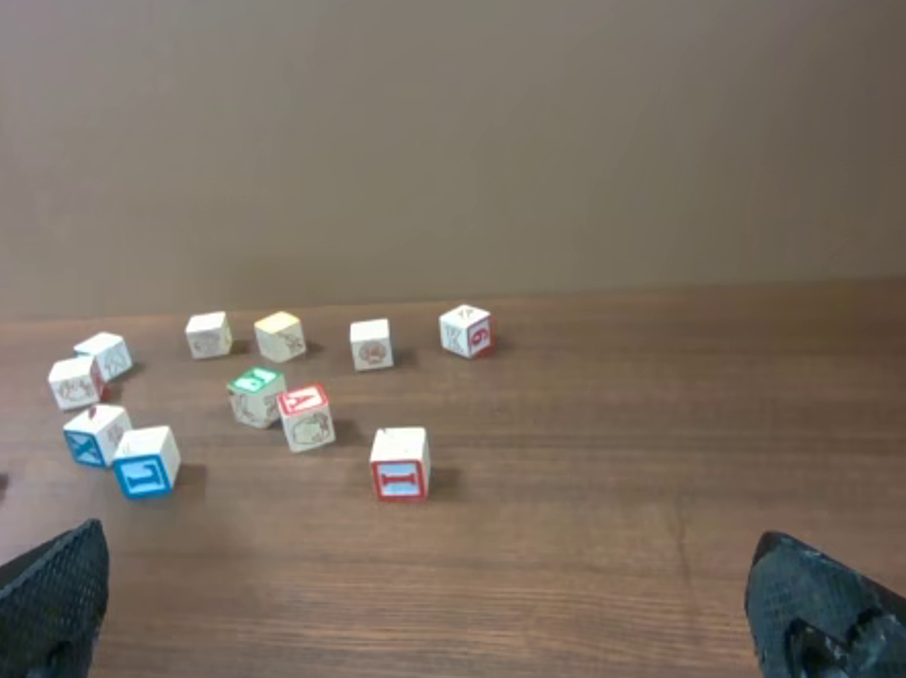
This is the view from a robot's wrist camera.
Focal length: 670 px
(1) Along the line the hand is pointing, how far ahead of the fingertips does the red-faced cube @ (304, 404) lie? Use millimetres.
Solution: Approx. 300 mm.
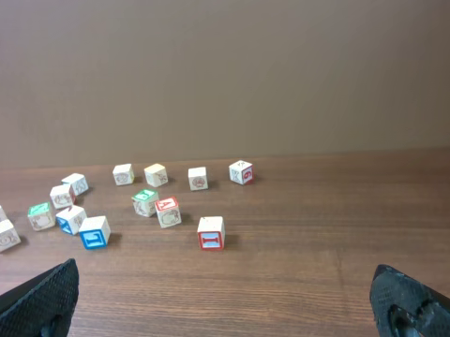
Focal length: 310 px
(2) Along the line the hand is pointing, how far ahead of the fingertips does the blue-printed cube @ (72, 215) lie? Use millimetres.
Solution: Approx. 297 mm.
